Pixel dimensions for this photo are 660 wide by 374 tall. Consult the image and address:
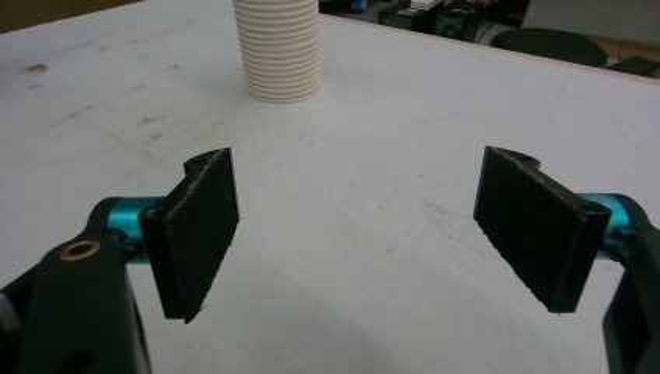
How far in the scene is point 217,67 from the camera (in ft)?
1.225

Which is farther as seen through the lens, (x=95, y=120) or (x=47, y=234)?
(x=95, y=120)

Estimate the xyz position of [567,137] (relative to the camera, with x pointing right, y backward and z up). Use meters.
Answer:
(0.187, -0.264, 0.038)

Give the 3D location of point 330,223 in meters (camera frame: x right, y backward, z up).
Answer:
(0.001, -0.200, -0.022)

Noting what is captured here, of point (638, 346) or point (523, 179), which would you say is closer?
point (638, 346)

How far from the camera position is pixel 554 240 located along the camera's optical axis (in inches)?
3.12

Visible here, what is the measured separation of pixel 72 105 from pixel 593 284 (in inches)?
16.53

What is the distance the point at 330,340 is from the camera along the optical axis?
0.149 meters

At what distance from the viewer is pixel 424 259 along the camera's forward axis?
18.1 cm

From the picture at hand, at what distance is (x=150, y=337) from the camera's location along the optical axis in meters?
0.151

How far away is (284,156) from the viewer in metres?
0.250

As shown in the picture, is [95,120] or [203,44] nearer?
[95,120]

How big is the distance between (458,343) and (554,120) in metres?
0.227

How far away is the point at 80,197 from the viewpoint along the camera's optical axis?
220 millimetres

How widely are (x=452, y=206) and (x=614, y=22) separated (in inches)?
70.77

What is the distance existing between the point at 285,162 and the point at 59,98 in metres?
0.251

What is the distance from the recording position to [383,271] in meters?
0.175
